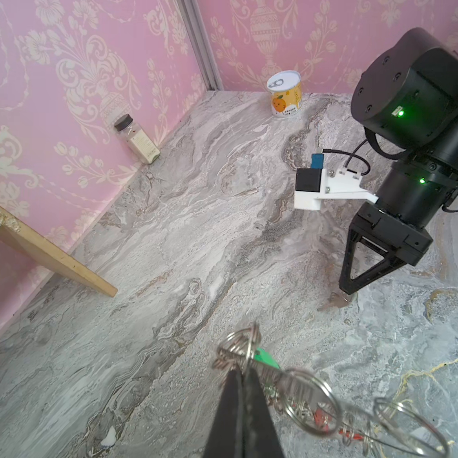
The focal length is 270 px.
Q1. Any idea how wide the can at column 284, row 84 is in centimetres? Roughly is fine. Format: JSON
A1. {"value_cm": 6}

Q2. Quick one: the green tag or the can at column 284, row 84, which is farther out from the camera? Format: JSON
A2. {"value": "can"}

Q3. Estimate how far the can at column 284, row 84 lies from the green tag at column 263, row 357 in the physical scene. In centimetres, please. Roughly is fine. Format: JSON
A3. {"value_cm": 52}

